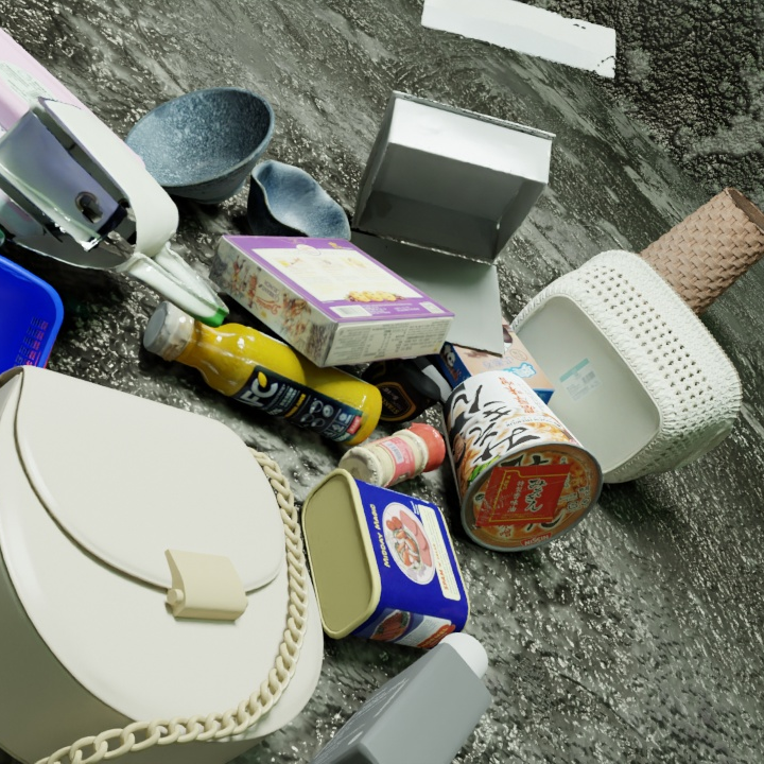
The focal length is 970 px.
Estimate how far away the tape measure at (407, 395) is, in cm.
83.2
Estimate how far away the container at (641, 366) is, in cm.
104.1
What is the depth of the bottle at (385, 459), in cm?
77.9
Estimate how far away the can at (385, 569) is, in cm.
68.1
